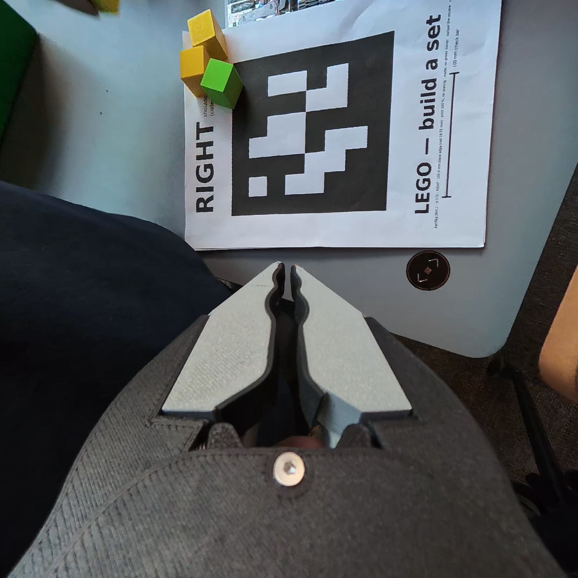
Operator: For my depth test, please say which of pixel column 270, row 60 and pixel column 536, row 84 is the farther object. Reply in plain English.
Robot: Pixel column 270, row 60.
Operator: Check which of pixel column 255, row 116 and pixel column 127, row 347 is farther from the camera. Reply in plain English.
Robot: Pixel column 255, row 116, I'd say.
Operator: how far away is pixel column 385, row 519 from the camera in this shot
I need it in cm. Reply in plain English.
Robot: Roughly 4.3 centimetres.
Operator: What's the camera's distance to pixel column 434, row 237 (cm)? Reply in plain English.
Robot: Estimated at 22.5 centimetres.
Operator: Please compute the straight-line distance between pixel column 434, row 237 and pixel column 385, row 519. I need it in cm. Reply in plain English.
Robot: approx 22.9 centimetres
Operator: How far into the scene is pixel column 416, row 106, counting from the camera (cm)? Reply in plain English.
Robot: I'd estimate 22.4 centimetres.
